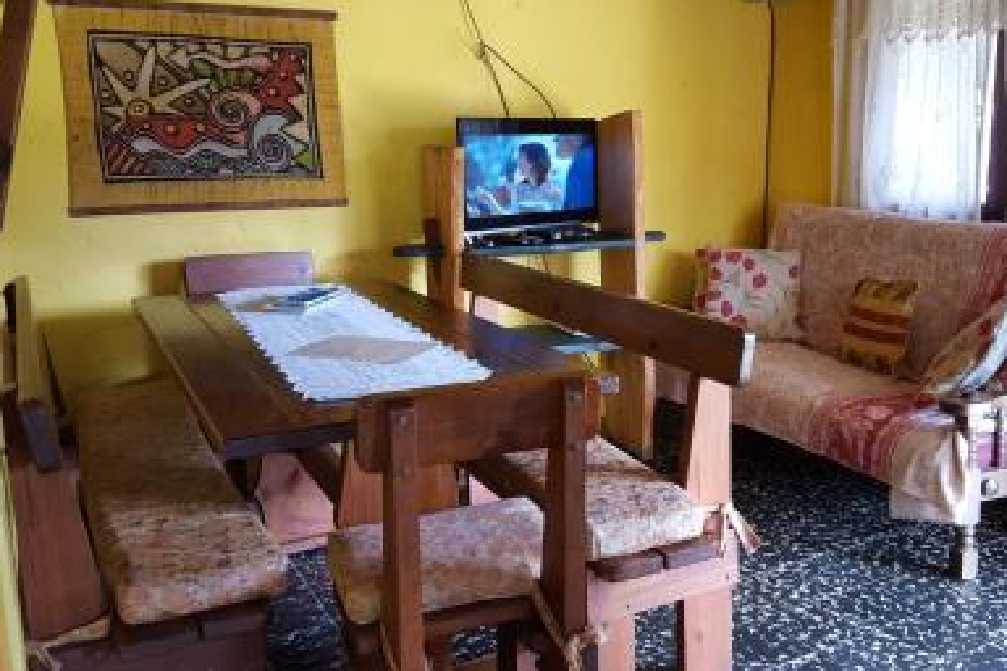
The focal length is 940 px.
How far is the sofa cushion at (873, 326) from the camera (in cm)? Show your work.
Edge pixels: (886, 279), (871, 370)
True span across the line of sight ~ 32.0 cm
Apparent span = sqrt((886 - 871)**2 + (370 - 279)**2) = 92 px
Distance = focal length * true span / apparent span = 940 * 32.0 / 92 = 327.0 cm
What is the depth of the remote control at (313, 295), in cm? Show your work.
Edge pixels: (274, 306), (343, 287)
True span across the line of sight ~ 20.6 cm
Apparent span = sqrt((343 - 274)**2 + (306 - 287)**2) = 72 px
Distance = focal length * true span / apparent span = 940 * 20.6 / 72 = 268.9 cm
